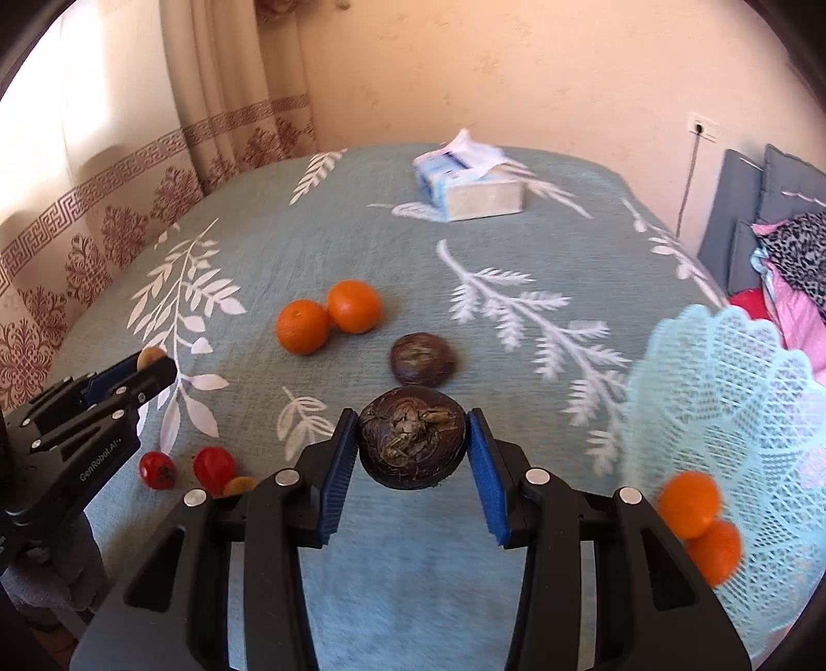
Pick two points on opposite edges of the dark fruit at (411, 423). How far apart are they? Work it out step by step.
Actual span ≈ 3.7 cm
Endpoints: (411, 386), (413, 489)
Apparent span = √((413 − 411)² + (489 − 386)²) = 103 px
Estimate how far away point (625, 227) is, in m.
0.303
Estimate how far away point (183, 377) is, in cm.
20.9
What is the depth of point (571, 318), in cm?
21.9
